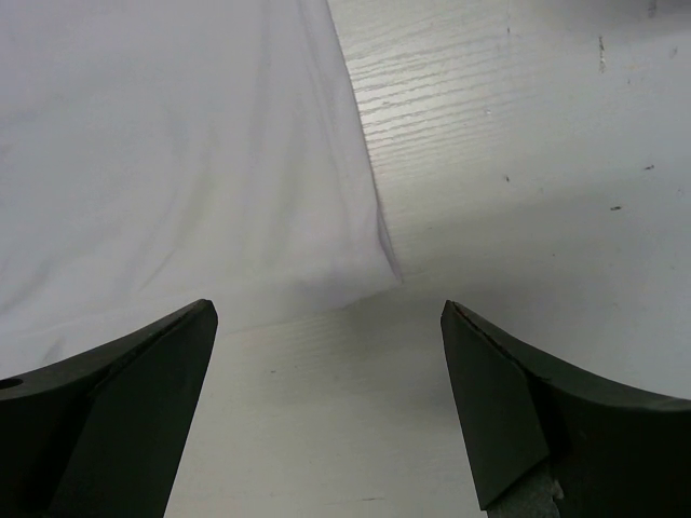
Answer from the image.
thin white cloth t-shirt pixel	<185, 152>
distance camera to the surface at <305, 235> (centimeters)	22.3
